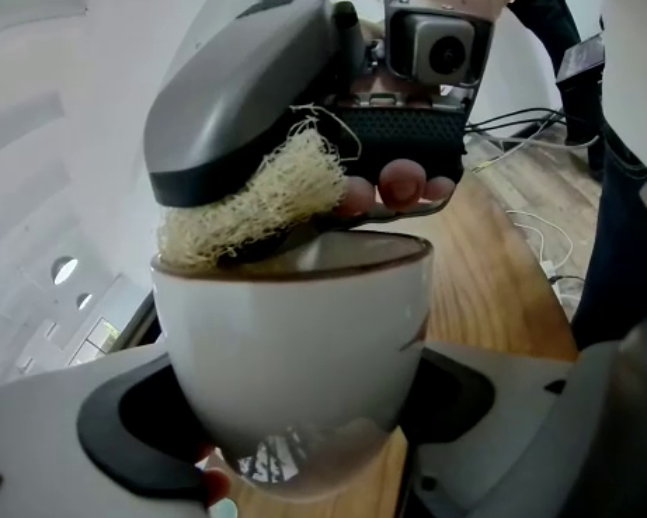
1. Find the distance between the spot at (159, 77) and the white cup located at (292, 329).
8.0 feet
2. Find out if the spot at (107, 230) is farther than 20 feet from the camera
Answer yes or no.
no
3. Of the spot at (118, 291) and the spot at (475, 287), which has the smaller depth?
the spot at (475, 287)
